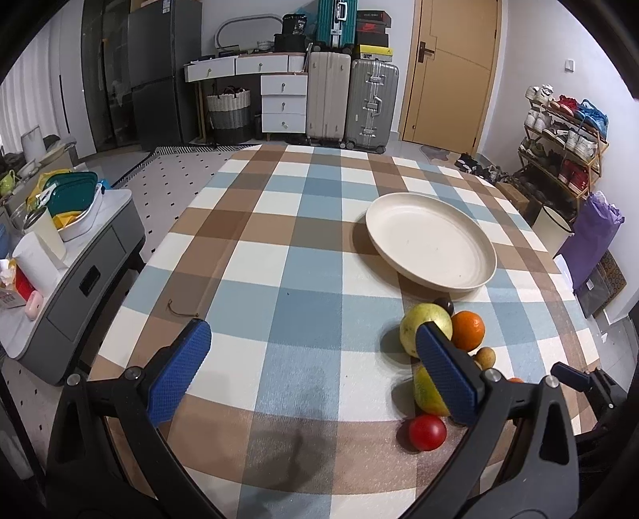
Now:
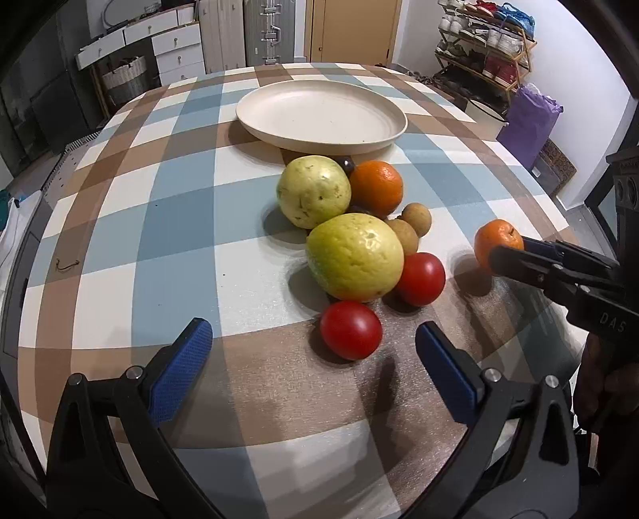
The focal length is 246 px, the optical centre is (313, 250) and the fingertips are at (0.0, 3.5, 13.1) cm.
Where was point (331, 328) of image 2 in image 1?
[416, 430]
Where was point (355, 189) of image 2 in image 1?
[454, 334]
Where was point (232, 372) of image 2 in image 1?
[339, 445]
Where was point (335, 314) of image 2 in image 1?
[422, 422]
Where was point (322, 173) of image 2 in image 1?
[439, 324]
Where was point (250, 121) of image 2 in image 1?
[376, 238]
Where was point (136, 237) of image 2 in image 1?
[268, 318]
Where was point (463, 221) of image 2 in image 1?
[515, 358]
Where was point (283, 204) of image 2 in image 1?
[405, 339]
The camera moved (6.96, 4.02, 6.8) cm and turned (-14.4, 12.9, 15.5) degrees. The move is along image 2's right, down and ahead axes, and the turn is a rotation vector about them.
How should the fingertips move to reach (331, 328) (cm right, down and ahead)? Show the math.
Match in image 1: (416, 430)
Lens distortion: too large to triangulate
Depth by eye ≈ 13.0 cm
Right of the camera ≈ 1.0 cm
Down from the camera ≈ 4.3 cm
From the fingertips = (right, down, depth) - fingertips = (1.0, 4.3, 13.0) - (0.0, 3.5, 13.1) = (1.0, 0.8, -0.1) cm
If I closed now, would that point be between the fingertips? yes
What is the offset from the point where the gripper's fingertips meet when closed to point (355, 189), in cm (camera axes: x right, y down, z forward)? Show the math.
Match in image 1: (454, 334)
Lens distortion: too large to triangulate
Depth by eye ≈ 19.1 cm
Right of the camera ≈ 3.4 cm
Down from the camera ≈ -4.9 cm
From the fingertips = (right, down, depth) - fingertips = (3.4, -4.9, 19.1) - (0.0, 3.5, 13.1) = (3.4, -8.4, 6.0) cm
If I closed now, would that point be between the fingertips? no
